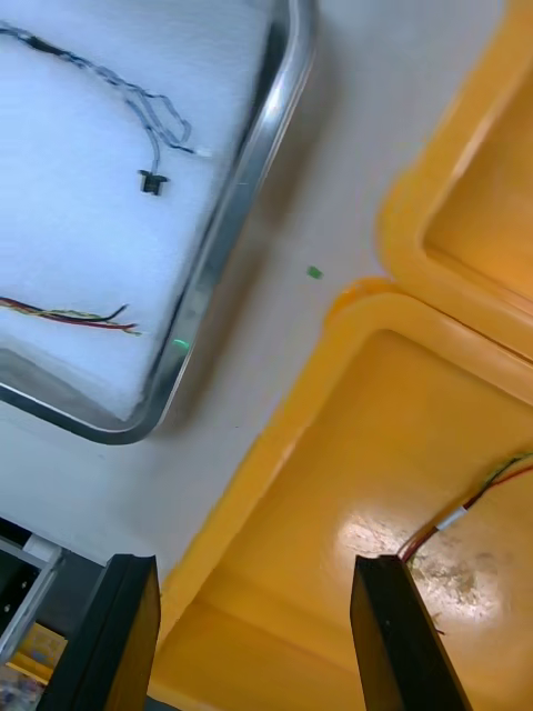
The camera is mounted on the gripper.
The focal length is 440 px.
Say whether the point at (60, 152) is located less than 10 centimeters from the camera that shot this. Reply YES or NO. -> NO
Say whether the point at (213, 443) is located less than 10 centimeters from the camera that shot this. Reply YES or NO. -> NO
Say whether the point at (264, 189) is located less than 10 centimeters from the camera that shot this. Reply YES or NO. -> NO
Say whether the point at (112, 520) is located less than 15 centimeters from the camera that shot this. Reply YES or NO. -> NO
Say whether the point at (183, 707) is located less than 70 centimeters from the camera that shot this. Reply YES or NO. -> YES
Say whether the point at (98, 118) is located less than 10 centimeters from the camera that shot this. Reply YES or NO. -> NO
